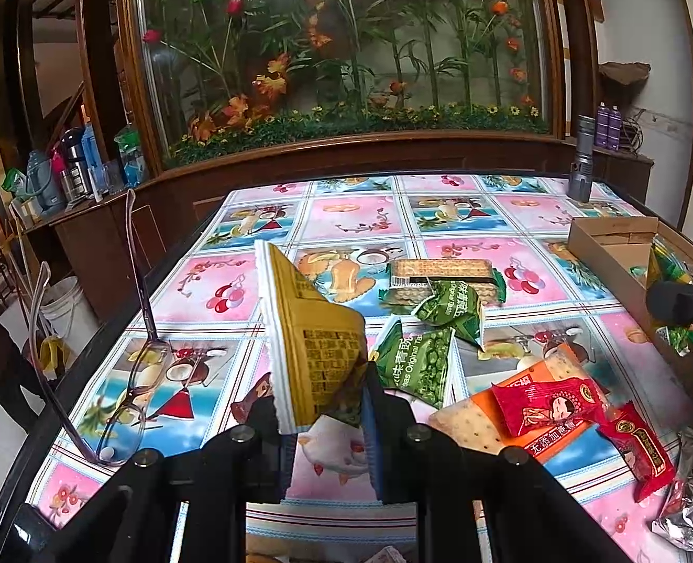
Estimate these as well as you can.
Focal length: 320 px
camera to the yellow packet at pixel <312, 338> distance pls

8.8 cm

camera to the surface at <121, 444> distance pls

16.4 cm

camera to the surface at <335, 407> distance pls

9.5 cm

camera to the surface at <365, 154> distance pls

116.7 cm

